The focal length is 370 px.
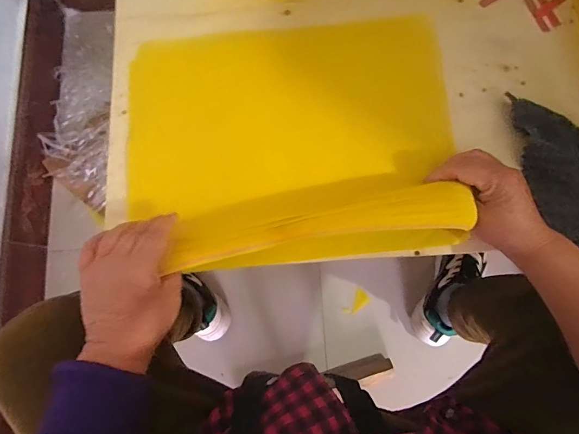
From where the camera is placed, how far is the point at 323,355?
2.558ft

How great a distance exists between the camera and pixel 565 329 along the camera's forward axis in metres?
0.334

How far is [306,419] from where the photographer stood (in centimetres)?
31.7

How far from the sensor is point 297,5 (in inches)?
18.55

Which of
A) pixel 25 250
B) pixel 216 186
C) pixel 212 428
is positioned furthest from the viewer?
pixel 25 250

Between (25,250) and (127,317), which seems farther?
(25,250)

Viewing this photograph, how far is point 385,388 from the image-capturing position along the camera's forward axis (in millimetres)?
748

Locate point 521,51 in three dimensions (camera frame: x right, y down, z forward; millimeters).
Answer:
(279, -199, 437)

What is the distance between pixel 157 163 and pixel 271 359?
51.9 centimetres

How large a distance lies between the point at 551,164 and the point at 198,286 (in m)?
0.588

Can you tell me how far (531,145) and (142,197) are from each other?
0.431 meters

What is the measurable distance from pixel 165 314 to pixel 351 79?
33.4cm

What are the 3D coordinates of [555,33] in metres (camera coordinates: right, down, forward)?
(0.325, -0.223, 0.441)

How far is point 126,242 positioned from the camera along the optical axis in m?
0.340

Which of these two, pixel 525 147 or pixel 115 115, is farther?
pixel 115 115

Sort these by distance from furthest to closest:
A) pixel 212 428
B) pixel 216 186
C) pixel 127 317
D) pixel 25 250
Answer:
pixel 25 250 → pixel 216 186 → pixel 212 428 → pixel 127 317

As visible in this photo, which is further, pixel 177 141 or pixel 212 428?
pixel 177 141

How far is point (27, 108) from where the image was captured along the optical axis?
0.809 meters

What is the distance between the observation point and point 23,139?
2.597ft

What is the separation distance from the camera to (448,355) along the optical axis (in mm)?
746

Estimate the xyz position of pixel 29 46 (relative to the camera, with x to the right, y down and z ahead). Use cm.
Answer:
(-56.6, -37.3, 82.7)

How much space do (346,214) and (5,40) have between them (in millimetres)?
827
